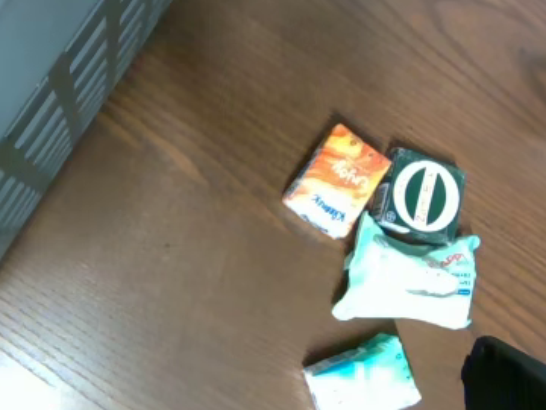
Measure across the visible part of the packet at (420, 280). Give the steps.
Actual size ≈ 9.8 cm
Edge pixels: (348, 265), (471, 291)
Size in the image = √((471 - 348)² + (291 - 265)²) = 126 px
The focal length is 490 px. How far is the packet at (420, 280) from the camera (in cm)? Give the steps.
Distance from the camera = focal length × actual size / size in the image = 490 × 9.8 / 126 = 38.1 cm
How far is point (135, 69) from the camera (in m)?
0.386
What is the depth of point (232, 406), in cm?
36.7
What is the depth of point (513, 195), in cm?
42.8
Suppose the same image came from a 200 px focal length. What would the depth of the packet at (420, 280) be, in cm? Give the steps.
Distance from the camera = focal length × actual size / size in the image = 200 × 9.8 / 126 = 15.6 cm
